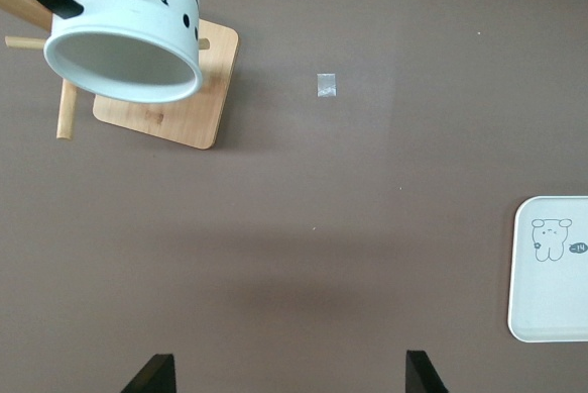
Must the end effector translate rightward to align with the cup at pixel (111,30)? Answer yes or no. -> No
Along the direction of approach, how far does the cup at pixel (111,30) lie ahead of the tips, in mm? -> Roughly 72mm.
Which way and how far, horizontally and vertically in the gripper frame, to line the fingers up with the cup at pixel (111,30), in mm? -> 108mm left; 160mm up.
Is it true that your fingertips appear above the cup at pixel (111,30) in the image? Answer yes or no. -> No.
